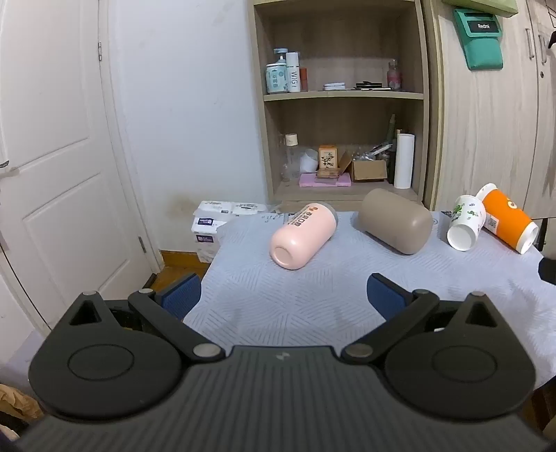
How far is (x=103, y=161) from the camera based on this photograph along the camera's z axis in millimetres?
1037

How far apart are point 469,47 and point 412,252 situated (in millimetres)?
570

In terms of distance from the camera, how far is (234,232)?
458 mm

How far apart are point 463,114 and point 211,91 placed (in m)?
0.973

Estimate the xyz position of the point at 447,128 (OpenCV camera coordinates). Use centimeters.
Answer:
(44.4, -23.1, 56.1)

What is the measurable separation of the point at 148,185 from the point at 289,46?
0.998 metres

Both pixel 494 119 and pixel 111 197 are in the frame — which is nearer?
pixel 494 119

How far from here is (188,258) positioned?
1.465 metres

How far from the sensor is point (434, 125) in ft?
1.952

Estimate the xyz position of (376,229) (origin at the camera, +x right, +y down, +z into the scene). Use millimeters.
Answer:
(145, 22, 376)

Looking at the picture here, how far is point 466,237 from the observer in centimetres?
33.3

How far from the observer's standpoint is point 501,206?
33.7 cm

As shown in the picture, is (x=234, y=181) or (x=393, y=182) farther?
(x=234, y=181)

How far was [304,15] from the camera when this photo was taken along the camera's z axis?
683mm

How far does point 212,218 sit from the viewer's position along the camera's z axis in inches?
38.71

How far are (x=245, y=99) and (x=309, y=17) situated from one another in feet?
1.473

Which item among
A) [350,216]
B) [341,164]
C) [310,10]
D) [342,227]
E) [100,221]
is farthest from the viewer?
[100,221]

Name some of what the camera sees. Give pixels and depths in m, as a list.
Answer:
- tan cup [396,221]: 0.344 m
